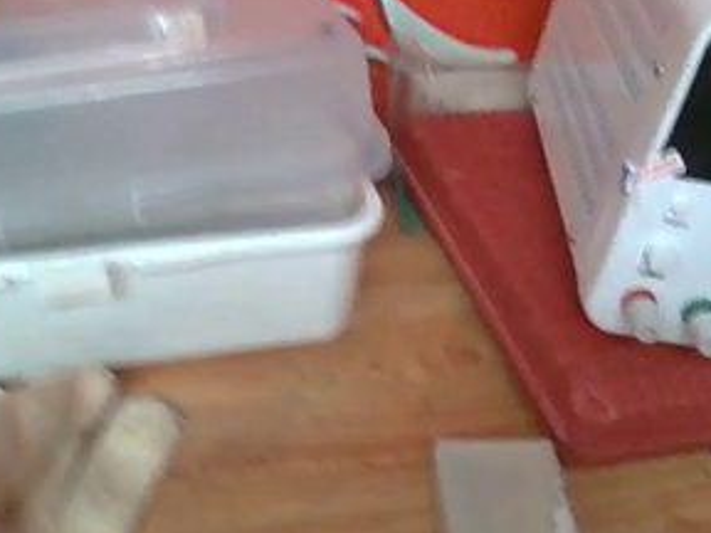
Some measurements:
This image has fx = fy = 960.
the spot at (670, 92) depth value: 34.3 cm
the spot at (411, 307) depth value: 48.2 cm
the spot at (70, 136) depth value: 35.8 cm
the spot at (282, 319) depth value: 43.6 cm
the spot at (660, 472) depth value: 41.3 cm
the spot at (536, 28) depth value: 58.5 cm
